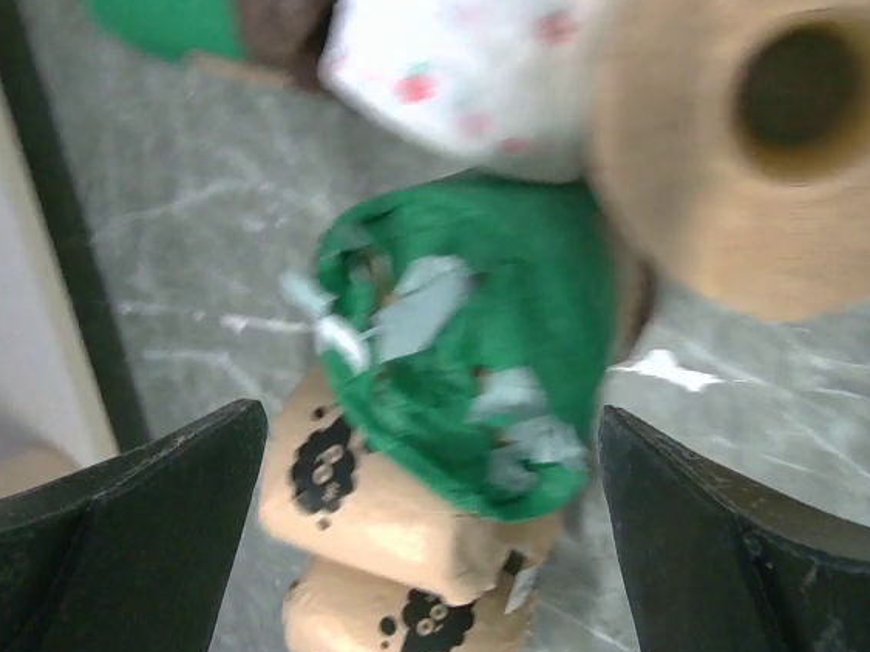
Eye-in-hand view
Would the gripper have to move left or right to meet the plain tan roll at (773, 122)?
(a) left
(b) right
(b) right
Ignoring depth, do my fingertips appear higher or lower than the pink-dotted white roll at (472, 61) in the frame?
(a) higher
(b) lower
(b) lower
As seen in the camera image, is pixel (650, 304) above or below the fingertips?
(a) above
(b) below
(a) above
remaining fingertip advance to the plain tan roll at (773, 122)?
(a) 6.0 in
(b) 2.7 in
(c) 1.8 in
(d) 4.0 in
(b) 2.7 in
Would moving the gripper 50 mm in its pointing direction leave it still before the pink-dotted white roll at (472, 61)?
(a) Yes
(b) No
(a) Yes
